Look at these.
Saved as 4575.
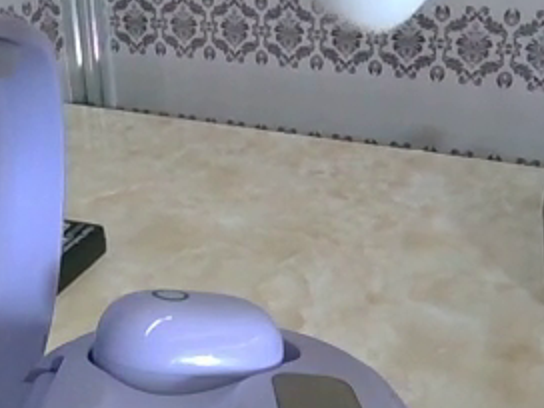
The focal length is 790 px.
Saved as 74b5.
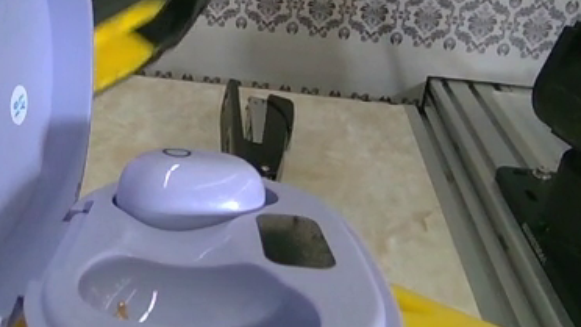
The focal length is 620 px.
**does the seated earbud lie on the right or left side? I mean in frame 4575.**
left

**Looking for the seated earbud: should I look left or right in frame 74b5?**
left

